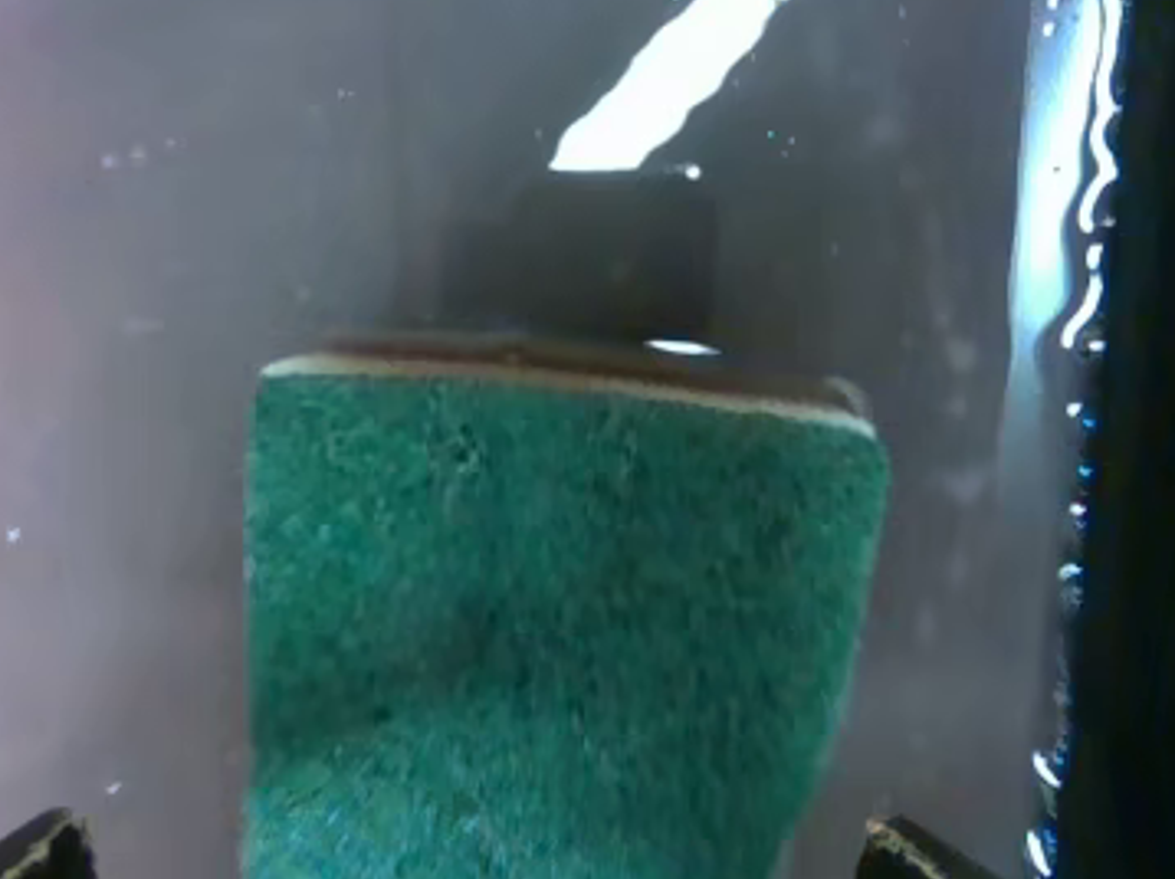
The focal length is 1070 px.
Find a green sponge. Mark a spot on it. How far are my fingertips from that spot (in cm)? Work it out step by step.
Where the fingertips would meet: at (467, 872), depth ≈ 9.5 cm
Green sponge: at (562, 546), depth ≈ 9.1 cm
Forward = object depth − fingertip depth = 9.1 − 9.5 = -0.4 cm
Right of the fingertips ≈ 0.8 cm
Down from the fingertips ≈ -2.9 cm
Total distance = √(forward² + right² + down²) = √((-0.4)² + 0.8² + (-2.9)²) = 3.0 cm
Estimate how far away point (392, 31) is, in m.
0.112
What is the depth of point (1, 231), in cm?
11.9
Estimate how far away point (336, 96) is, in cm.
11.4
